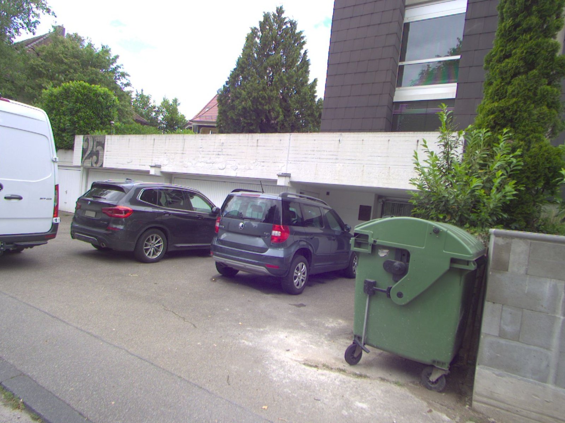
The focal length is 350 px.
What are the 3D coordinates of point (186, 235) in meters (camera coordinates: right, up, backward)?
(-2.21, -0.54, -7.93)

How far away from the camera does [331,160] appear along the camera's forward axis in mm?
9338

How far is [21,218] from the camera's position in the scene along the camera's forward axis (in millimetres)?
5476

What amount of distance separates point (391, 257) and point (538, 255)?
107 cm

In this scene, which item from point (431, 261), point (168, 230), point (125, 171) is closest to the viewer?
point (431, 261)

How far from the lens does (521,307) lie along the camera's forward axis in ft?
8.85

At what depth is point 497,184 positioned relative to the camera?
420 centimetres

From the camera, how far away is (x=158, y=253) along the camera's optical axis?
7312mm

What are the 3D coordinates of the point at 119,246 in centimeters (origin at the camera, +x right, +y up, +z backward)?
(-314, -65, -659)

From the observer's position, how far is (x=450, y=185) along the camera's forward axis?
487 centimetres

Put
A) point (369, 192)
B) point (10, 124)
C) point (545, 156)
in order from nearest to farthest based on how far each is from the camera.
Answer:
1. point (545, 156)
2. point (10, 124)
3. point (369, 192)

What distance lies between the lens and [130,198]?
269 inches

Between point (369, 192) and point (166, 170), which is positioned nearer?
point (369, 192)

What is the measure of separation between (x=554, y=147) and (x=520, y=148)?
1.09 ft

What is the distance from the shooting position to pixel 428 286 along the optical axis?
115 inches

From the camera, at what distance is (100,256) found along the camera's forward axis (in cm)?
733

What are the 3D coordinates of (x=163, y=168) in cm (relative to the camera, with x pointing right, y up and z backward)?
(-431, 150, -1254)

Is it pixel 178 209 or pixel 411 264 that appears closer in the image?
pixel 411 264

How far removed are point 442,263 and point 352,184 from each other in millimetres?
6286

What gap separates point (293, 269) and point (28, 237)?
4.36 meters

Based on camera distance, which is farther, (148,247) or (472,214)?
(148,247)

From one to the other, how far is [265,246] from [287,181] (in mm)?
4400

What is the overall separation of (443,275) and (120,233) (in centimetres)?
576
